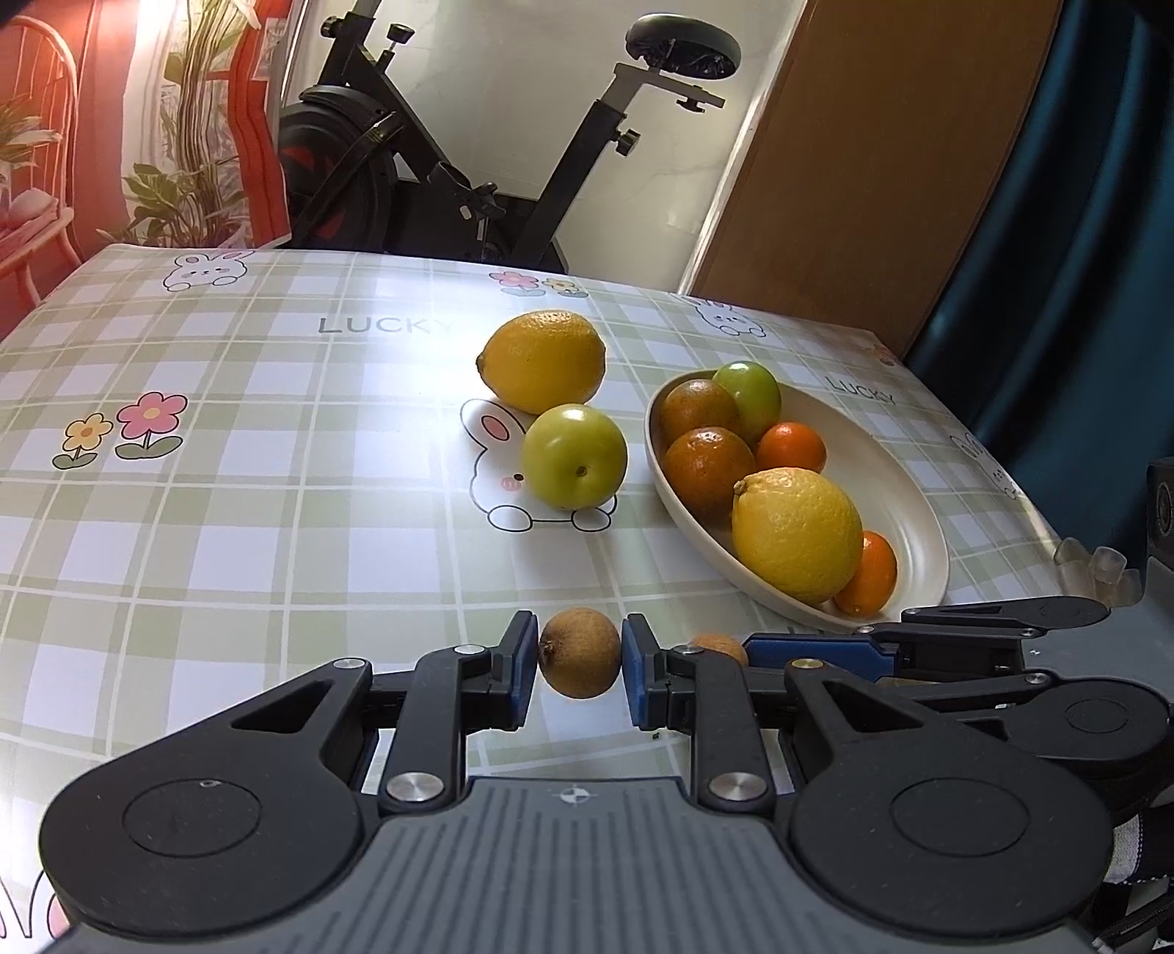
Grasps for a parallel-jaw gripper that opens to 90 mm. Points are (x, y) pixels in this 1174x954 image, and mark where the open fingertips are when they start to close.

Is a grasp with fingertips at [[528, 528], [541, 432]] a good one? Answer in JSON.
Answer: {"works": true}

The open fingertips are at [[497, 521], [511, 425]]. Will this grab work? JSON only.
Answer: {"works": false, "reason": "slips"}

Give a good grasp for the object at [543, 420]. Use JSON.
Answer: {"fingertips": [[503, 465], [628, 491]]}

